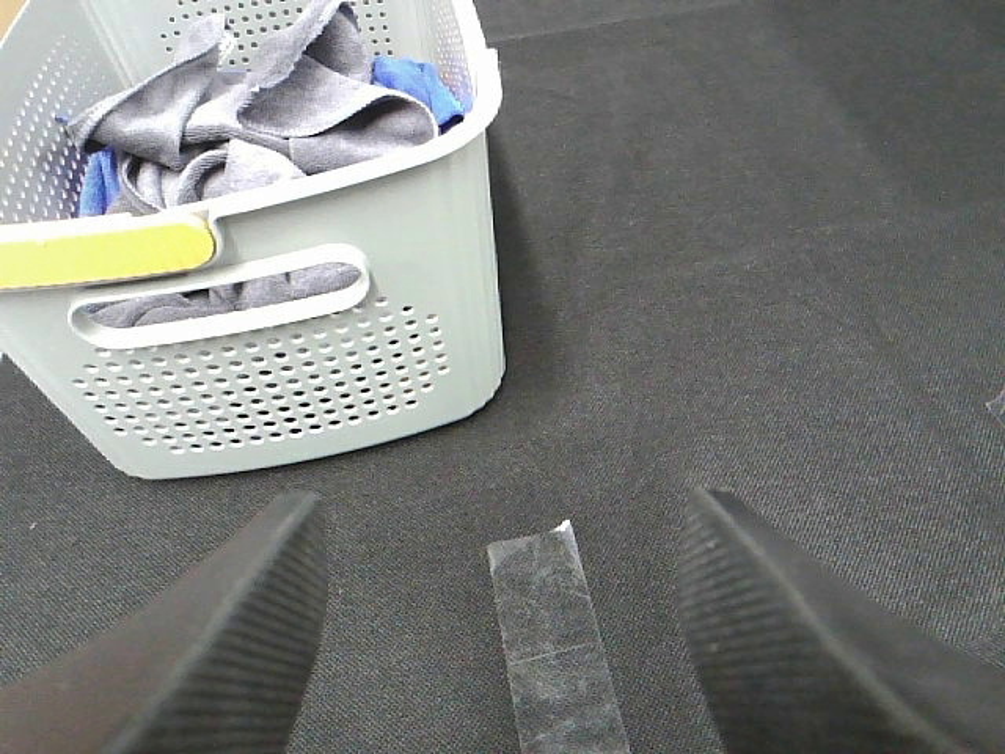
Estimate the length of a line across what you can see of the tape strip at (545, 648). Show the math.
Real size ~ 4.3 cm
Edges: (506, 658), (599, 636)
Size in pixels = sqrt((599 - 506)**2 + (658 - 636)**2) = 96 px
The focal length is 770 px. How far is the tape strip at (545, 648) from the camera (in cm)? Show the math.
Depth = focal length * real size / size in pixels = 770 * 4.3 / 96 = 34.5 cm
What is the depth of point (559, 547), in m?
0.384
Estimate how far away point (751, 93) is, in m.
0.626
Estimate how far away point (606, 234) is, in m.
0.531
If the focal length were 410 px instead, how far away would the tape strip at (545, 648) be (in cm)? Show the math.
Depth = focal length * real size / size in pixels = 410 * 4.3 / 96 = 18.4 cm
